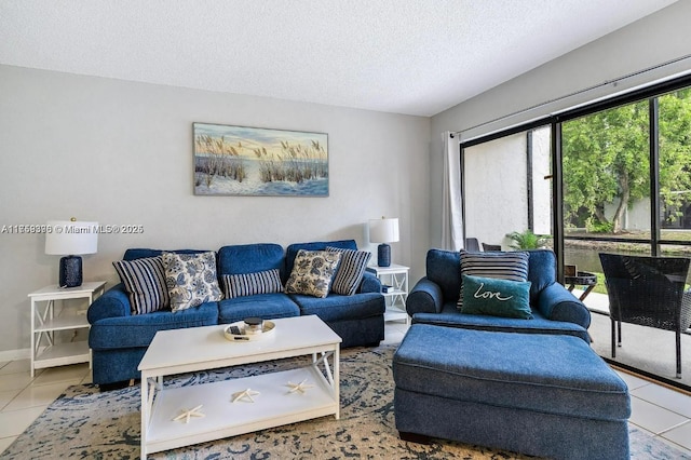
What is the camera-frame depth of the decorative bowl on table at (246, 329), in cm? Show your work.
Opposite edges: (223, 331), (275, 328)
Actual span across the view ≈ 30.7 cm
Span in pixels = √((275 − 223)² + (331 − 328)²) = 52 px
Focal length ≈ 350 px
Depth = focal length × actual span ÷ span in pixels = 350 × 30.7 ÷ 52 = 206.6 cm
